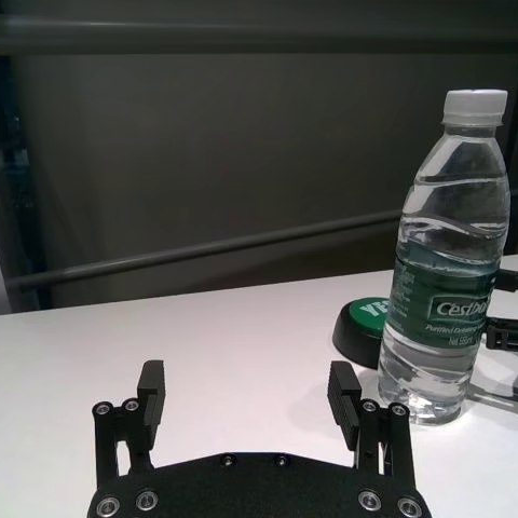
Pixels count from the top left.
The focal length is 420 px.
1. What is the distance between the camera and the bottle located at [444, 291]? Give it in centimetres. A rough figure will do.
About 28 cm from the camera.
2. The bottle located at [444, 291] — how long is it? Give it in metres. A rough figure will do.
0.24 m end to end.
